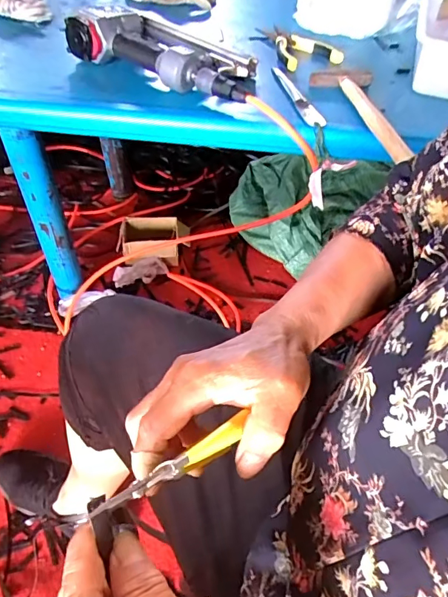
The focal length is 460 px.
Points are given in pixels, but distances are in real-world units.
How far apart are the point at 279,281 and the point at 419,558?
3.162ft

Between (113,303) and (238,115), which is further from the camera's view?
(238,115)

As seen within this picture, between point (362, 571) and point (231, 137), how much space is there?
530 mm

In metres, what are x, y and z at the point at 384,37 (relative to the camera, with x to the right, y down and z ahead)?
(0.288, -0.469, 0.829)

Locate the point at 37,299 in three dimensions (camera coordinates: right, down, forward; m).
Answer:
(-0.424, 0.002, 1.035)

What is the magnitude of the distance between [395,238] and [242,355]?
0.161 metres

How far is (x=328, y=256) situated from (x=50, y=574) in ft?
2.185

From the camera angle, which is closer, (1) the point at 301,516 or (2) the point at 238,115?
(1) the point at 301,516

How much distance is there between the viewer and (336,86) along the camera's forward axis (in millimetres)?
680

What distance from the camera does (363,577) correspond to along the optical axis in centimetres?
20.6

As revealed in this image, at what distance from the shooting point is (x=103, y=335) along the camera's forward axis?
427mm

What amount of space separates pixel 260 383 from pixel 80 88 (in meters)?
0.592

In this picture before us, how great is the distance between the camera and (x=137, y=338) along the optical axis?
0.429m

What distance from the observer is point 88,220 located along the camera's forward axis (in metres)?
1.244

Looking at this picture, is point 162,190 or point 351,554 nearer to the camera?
point 351,554

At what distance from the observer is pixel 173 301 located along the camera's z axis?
107.1cm

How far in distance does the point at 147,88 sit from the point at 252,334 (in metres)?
0.530

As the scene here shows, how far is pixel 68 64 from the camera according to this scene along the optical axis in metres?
0.693

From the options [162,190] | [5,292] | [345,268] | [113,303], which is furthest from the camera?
[162,190]

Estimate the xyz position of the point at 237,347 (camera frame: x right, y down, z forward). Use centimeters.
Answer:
(0.8, 2.9, 26.8)

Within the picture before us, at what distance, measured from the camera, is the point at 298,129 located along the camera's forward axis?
23.68 inches

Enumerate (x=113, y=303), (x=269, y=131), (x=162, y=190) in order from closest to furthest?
(x=113, y=303), (x=269, y=131), (x=162, y=190)

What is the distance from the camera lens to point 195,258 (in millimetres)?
1166
